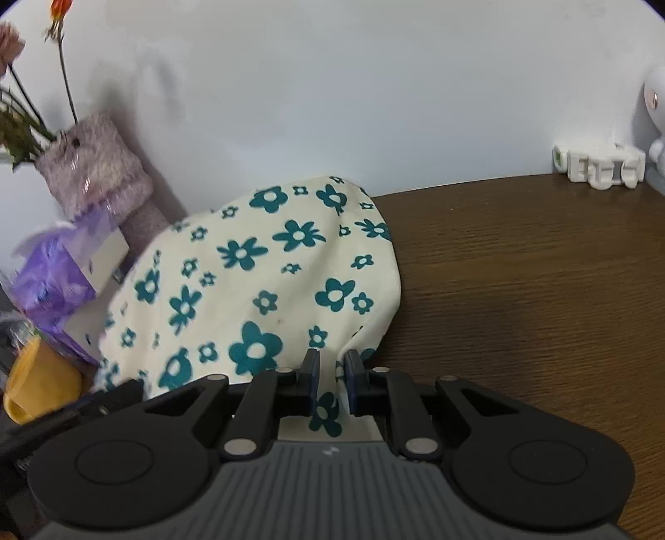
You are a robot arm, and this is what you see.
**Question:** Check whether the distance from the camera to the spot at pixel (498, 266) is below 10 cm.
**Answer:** no

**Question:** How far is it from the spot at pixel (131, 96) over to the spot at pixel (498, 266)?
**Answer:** 45.6 cm

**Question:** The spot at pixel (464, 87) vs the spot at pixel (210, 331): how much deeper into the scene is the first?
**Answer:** 6.5 cm

